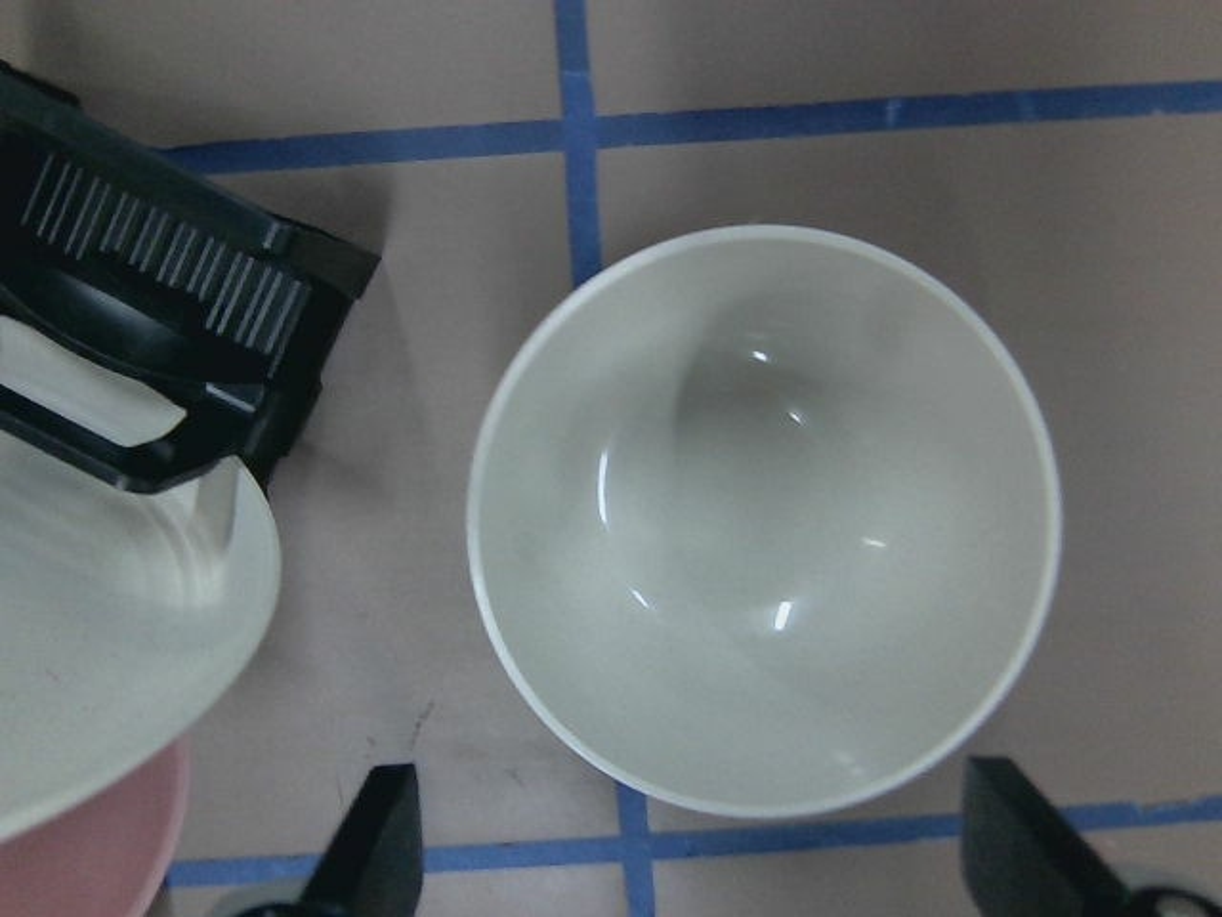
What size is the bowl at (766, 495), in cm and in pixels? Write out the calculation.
True size ≈ 15.3 cm
Opposite edges: (466, 521), (1060, 521)
Size in the image = 1060 − 466 = 594 px
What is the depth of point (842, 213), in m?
0.283
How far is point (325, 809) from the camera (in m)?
0.306
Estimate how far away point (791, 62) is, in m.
0.275
